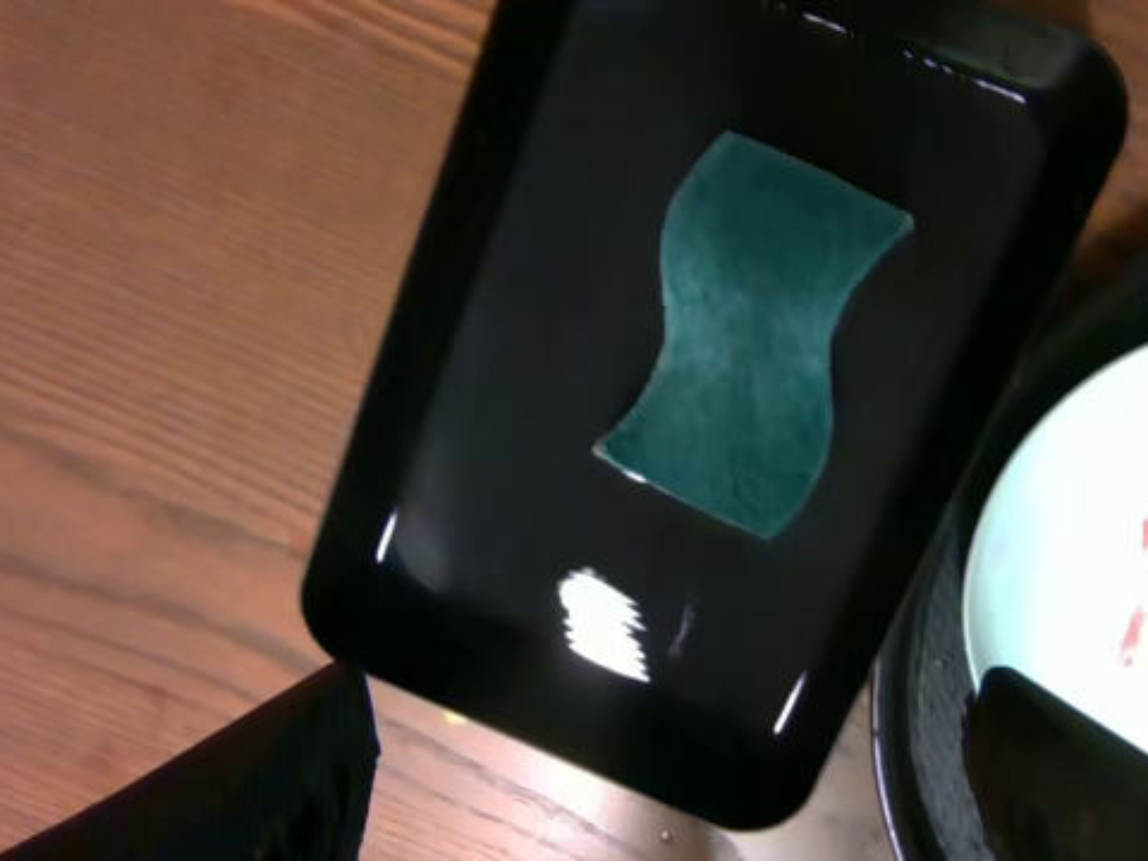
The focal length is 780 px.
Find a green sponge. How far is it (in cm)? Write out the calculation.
Location: (778, 235)
Edges: (686, 501), (808, 166)
Size in the image = sqrt((808 - 686)**2 + (501 - 166)**2) = 357 px
Physical size ~ 11.3 cm
Depth = focal length * physical size / size in the image = 780 * 11.3 / 357 = 24.7 cm
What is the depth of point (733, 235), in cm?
24.6
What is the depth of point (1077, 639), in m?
0.28
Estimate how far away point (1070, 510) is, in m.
0.27
